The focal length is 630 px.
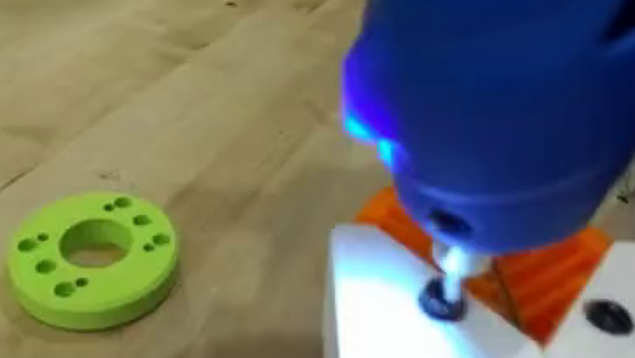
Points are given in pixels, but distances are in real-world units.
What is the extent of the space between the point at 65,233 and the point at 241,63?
0.905ft

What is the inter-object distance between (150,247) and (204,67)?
0.819ft

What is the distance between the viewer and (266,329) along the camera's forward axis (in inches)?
14.51

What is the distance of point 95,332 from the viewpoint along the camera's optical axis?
0.348 metres

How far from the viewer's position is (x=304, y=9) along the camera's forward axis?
71.0cm

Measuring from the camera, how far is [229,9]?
682 millimetres

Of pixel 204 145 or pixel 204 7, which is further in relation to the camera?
pixel 204 7

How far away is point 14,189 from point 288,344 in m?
0.213

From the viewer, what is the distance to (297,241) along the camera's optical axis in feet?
1.396

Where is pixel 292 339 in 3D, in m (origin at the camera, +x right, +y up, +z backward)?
(-0.014, -0.091, -0.365)

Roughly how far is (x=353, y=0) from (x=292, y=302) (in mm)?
467

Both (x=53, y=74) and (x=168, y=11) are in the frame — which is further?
(x=168, y=11)

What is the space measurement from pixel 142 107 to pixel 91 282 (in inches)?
8.10

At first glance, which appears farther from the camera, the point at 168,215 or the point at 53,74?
the point at 53,74

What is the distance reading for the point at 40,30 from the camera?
58.7 centimetres

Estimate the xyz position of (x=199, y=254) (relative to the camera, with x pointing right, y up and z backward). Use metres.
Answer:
(-0.075, -0.047, -0.404)

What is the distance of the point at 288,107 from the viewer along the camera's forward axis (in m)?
0.550

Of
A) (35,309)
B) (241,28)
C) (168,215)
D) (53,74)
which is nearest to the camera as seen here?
(35,309)

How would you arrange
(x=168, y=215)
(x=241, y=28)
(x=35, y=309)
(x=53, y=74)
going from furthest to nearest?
(x=241, y=28)
(x=53, y=74)
(x=168, y=215)
(x=35, y=309)

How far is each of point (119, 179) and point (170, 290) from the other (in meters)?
0.108

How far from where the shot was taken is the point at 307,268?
40.9 cm

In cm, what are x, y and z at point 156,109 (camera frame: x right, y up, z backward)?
(-13.3, 5.7, -51.7)

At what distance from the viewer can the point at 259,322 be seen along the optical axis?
371mm
